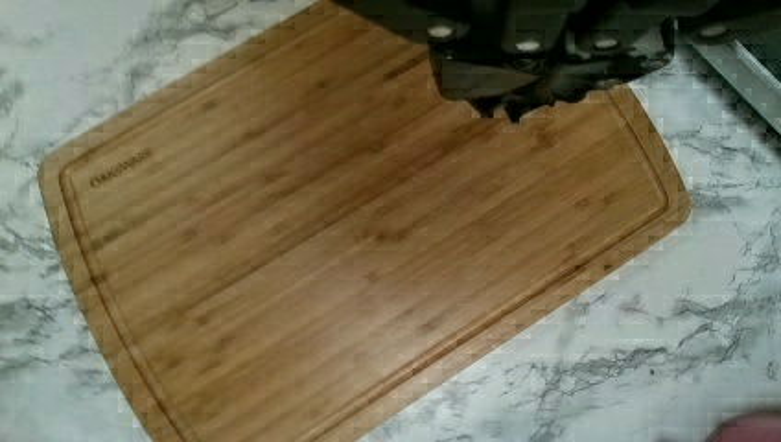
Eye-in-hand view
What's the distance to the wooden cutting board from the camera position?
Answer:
~0.411m
